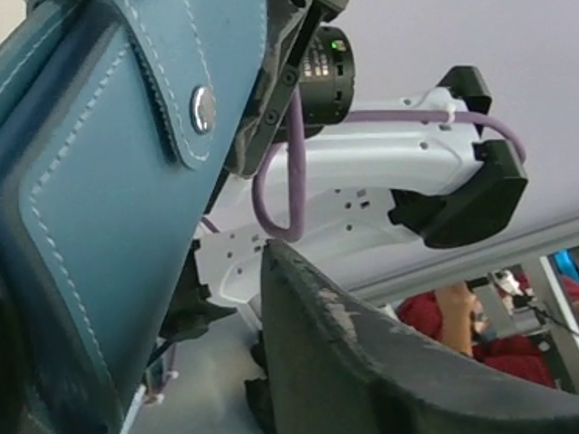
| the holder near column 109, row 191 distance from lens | 106 mm. |
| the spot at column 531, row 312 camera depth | 1181 mm. |
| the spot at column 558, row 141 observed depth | 887 mm. |
